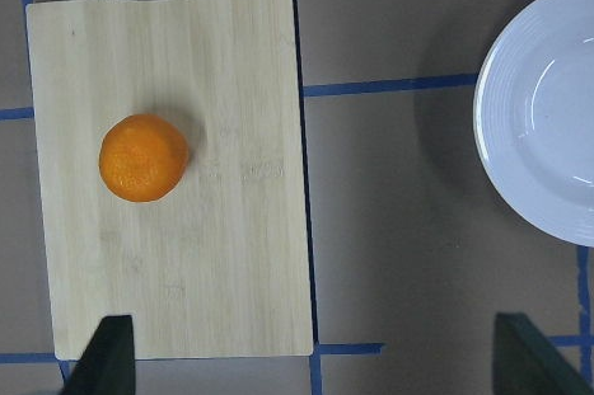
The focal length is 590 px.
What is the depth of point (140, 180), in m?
0.468
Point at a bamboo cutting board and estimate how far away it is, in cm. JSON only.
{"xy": [204, 262], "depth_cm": 54.0}
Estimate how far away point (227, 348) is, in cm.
54.2
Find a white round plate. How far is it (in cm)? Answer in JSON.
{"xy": [571, 84], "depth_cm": 50.5}
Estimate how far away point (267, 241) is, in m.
0.534
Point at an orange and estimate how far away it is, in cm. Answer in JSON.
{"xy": [145, 153], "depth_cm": 46.7}
